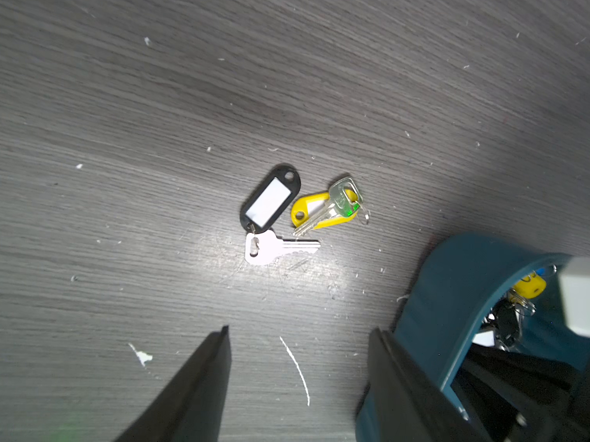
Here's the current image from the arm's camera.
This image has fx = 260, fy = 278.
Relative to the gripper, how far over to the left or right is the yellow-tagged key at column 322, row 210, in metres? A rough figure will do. Approximately 0.02 metres to the right.
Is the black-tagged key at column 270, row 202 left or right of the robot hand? For the black-tagged key at column 270, row 202, it's left.
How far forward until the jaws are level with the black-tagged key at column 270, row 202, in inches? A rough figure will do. That'd be 3 inches.
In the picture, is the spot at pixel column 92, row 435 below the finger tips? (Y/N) Y.
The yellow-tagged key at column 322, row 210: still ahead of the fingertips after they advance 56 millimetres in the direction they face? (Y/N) Y
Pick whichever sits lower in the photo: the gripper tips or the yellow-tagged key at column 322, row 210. The gripper tips are lower in the photo.
